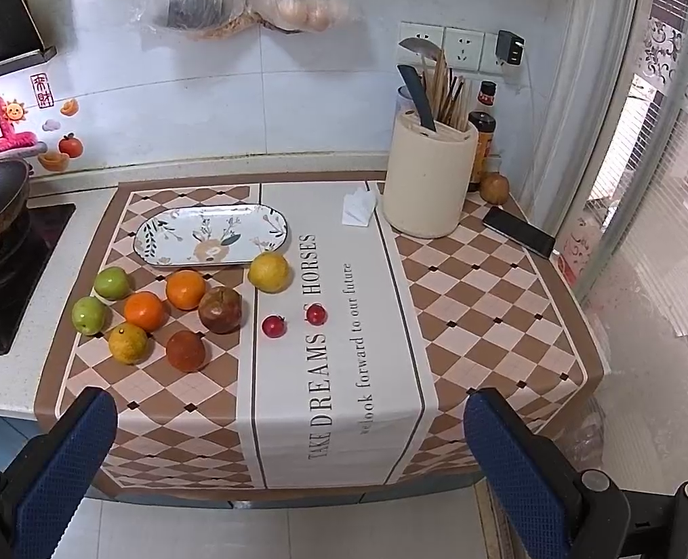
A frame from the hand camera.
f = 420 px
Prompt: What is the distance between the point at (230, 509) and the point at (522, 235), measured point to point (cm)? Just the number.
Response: 106.6

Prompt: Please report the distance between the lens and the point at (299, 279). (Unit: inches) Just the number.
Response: 26.8

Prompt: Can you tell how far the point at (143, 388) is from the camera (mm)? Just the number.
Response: 519

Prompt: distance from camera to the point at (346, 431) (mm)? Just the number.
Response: 547

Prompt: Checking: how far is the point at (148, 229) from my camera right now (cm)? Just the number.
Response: 71.1

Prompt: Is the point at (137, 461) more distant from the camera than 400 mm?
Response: Yes.

